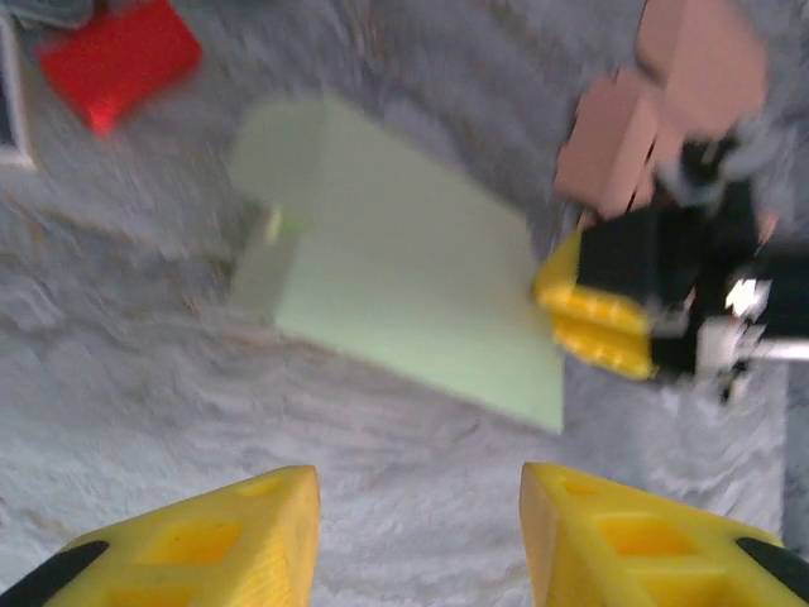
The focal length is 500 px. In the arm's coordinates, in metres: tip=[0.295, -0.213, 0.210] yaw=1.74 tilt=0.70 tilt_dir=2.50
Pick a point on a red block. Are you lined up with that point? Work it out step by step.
Red block: pixel (135, 51)
Spot straight below the gripper: (223, 375)
Gap right in the picture ≈ -0.044 m
Gap up in the picture ≈ 0.147 m
Picture right, in the arm's axes = (cos(yaw), sin(yaw)) = (cos(1.74), sin(1.74)) = (-0.168, 0.986)
Picture up, in the arm's axes = (-sin(yaw), cos(yaw)) = (-0.986, -0.168)
Move = gap right × picture right + gap up × picture up = -0.044 × (-0.168, 0.986) + 0.147 × (-0.986, -0.168) = (-0.138, -0.068) m
Target = tip + move = (0.295, -0.213) + (-0.138, -0.068) = (0.157, -0.281) m
Length of the move = √((-0.138)² + (-0.068)²) = 0.154 m
Lined up (within 0.02 m)? 0.154 ≥ 0.02, so no
